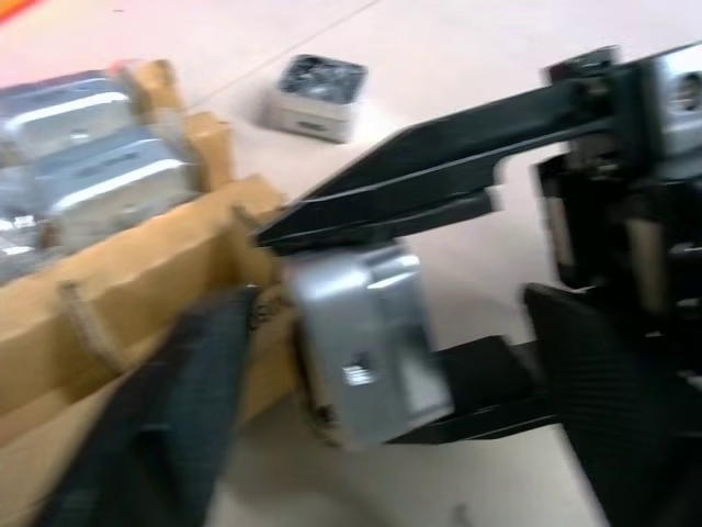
How far does the cardboard wall at 131,286 lie from the point of view of this shot?

Depth: 123 millimeters.

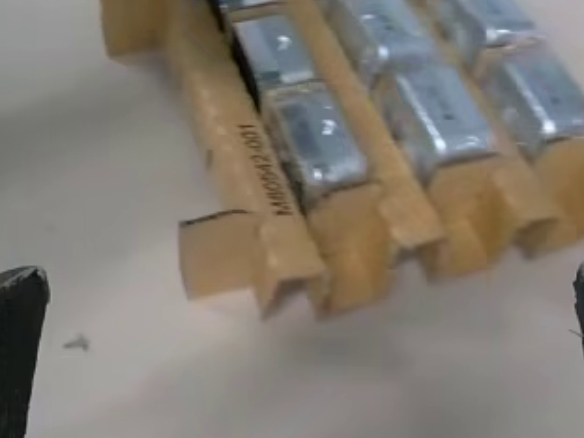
How far does the cameras at 379,36 lie from the point of view of this shot?

Depth: 293 millimeters.

